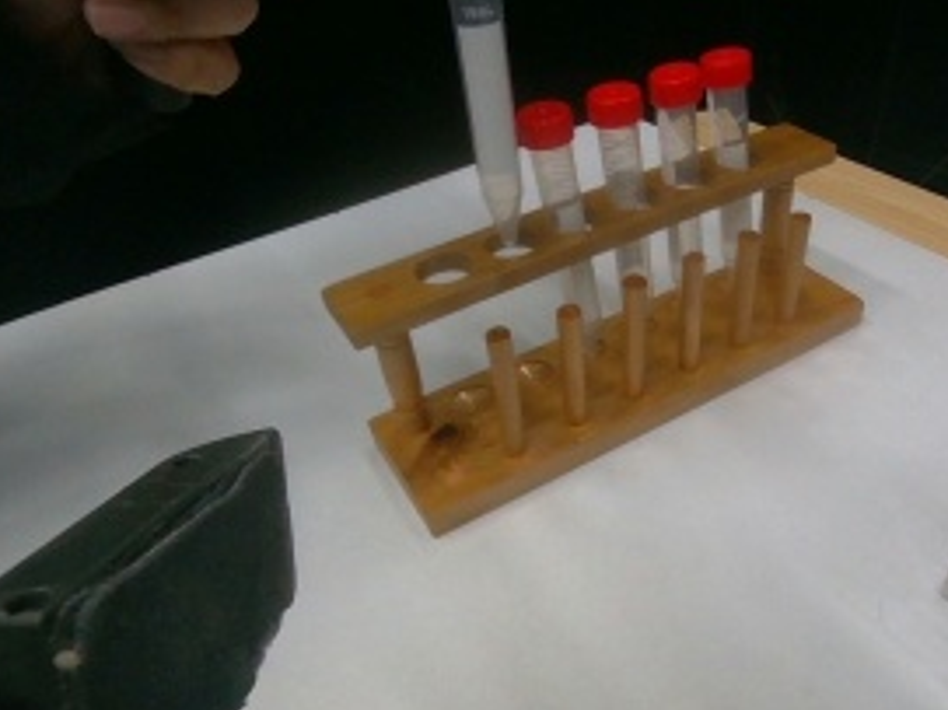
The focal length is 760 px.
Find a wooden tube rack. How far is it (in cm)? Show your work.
Location: (477, 438)
Edges: (393, 406), (803, 256)
Size in the image = sqrt((803 - 393)^2 + (406 - 256)^2) = 437 px
True size ≈ 19.4 cm
Distance from the camera = focal length * true size / size in the image = 760 * 19.4 / 437 = 33.7 cm
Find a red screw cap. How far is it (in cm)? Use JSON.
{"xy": [673, 75], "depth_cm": 30.4}
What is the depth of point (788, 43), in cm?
149.5
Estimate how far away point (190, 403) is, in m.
0.379
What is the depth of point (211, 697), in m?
0.073
